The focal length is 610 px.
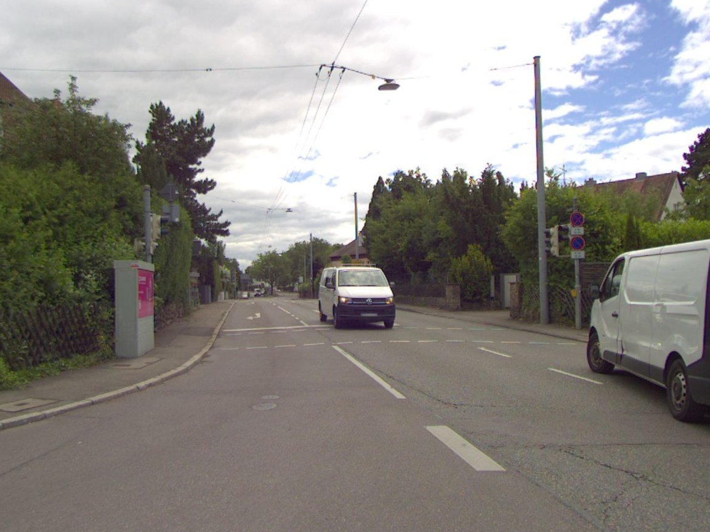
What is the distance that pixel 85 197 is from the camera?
13.1m

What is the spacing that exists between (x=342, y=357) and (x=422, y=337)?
4.15 meters

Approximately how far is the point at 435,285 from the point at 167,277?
16613mm

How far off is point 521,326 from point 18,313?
581 inches

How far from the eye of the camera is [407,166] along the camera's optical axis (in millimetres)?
56437

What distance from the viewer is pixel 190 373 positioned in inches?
396

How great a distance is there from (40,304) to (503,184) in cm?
2690

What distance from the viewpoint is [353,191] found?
50.0 meters

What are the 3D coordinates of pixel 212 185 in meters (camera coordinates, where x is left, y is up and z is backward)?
(10.12, 5.48, -42.18)

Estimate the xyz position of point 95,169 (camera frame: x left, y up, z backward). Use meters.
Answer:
(7.02, 2.51, -15.80)

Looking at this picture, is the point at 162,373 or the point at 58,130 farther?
the point at 58,130

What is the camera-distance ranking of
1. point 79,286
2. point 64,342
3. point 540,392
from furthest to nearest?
point 79,286
point 64,342
point 540,392

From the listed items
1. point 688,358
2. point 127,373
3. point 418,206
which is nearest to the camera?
point 688,358

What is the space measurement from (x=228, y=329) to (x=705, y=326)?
1503cm

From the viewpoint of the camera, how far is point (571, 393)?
8218mm

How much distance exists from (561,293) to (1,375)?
54.1 feet

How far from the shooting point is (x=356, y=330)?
17.1m

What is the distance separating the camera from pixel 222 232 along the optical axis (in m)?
42.4

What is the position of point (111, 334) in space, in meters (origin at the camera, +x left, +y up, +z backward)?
(4.93, -1.33, -11.86)

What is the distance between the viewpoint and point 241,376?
9617mm

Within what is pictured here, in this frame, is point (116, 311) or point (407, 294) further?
point (407, 294)

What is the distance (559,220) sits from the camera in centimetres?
2118

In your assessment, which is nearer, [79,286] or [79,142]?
[79,286]
